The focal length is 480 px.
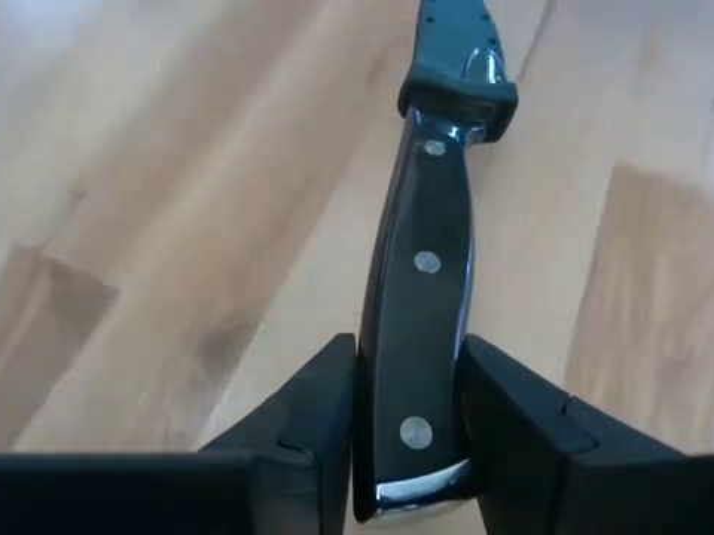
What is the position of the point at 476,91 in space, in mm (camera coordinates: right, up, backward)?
(33, 48, -131)

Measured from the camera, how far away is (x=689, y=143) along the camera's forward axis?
0.593ft

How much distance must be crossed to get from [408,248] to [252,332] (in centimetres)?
6.4

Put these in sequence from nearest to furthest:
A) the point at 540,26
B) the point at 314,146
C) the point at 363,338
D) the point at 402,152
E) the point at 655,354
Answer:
the point at 363,338 → the point at 402,152 → the point at 655,354 → the point at 314,146 → the point at 540,26

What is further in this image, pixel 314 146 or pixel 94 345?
pixel 314 146

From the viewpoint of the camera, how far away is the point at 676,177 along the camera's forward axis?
17.4 centimetres

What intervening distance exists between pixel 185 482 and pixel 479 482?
6.5cm

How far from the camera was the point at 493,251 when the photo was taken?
158mm

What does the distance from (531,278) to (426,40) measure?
0.263 feet

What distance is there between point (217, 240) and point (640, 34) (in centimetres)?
19.7

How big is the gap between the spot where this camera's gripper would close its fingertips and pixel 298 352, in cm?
4.5

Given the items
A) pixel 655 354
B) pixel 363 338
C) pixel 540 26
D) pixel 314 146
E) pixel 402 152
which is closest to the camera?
pixel 363 338

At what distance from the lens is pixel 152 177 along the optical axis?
167mm

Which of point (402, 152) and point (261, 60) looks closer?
point (402, 152)

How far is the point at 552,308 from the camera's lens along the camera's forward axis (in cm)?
15.1

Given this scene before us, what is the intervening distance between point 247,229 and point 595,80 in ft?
0.495

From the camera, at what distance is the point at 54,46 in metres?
0.192

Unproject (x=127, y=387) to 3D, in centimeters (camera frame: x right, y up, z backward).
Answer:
(-6.5, -3.4, -13.7)

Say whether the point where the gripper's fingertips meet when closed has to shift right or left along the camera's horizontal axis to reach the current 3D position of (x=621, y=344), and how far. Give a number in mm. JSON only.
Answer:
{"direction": "right", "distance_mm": 69}

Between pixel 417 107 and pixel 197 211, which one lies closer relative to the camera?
pixel 417 107

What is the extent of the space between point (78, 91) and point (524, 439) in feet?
0.641

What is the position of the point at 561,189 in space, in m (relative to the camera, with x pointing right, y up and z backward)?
(0.073, 0.028, -0.170)

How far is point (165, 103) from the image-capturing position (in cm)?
18.2

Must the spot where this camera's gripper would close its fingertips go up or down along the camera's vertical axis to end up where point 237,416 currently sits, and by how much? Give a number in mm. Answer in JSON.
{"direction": "down", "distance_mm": 22}

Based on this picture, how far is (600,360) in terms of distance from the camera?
5.66 inches

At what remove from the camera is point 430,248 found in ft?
0.340

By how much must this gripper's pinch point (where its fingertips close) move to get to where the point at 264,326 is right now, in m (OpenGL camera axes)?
(-0.041, 0.002, -0.037)
